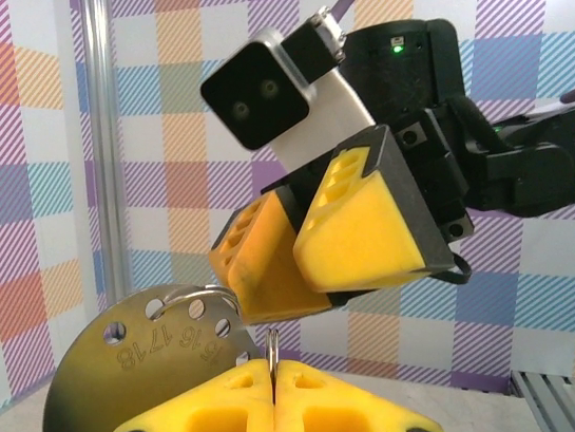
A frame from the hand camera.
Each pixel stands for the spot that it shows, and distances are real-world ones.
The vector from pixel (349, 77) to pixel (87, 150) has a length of 26.5 inches.
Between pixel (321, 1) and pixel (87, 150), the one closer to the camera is pixel (321, 1).
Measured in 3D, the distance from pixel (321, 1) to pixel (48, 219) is 22.7 inches.
